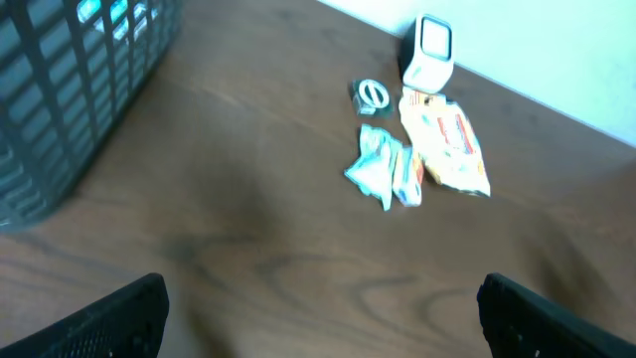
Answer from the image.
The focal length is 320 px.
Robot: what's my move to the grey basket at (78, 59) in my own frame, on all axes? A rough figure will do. left by 16 centimeters, up by 5 centimeters, forward by 16 centimeters
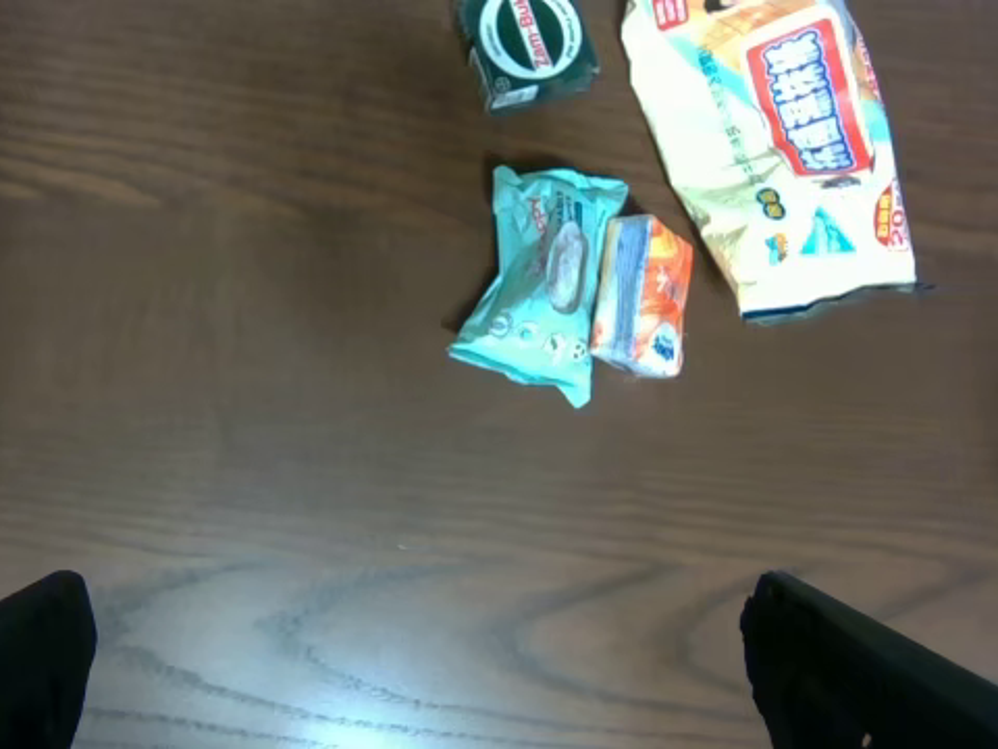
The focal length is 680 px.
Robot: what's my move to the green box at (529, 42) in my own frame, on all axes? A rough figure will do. right by 6 centimeters, up by 7 centimeters, forward by 33 centimeters
